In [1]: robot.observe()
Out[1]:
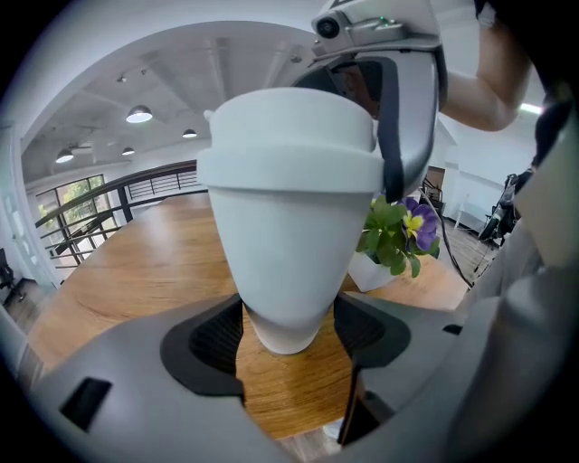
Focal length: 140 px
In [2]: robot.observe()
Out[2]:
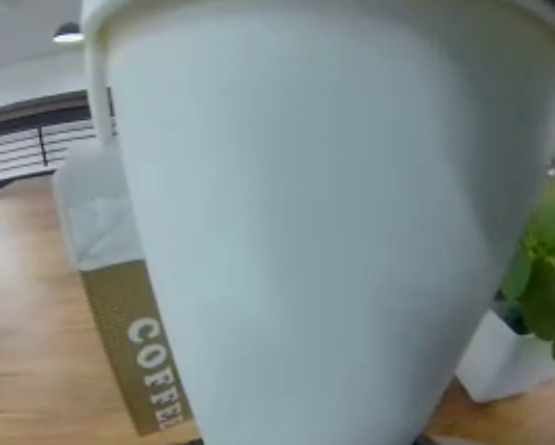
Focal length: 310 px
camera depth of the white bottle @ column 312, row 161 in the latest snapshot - 32 mm
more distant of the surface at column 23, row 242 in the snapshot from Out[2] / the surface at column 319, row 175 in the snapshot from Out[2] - The surface at column 23, row 242 in the snapshot from Out[2]
